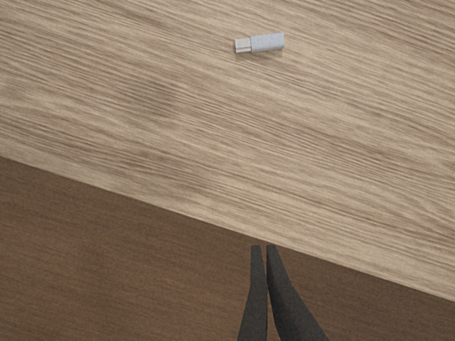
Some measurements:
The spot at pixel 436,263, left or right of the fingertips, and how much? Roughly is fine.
23 cm to the right
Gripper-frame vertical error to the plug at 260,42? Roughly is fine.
13 cm up
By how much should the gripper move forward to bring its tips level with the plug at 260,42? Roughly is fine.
18 cm
